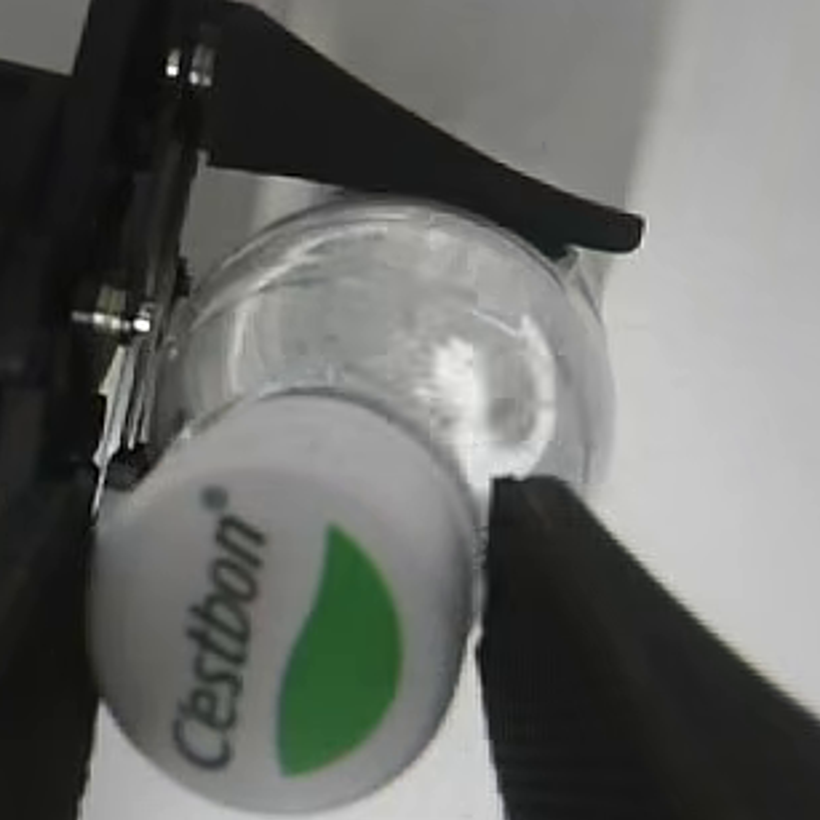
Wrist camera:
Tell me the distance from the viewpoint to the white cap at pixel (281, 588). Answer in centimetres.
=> 10.0
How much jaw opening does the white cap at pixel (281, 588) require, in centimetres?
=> 3.1
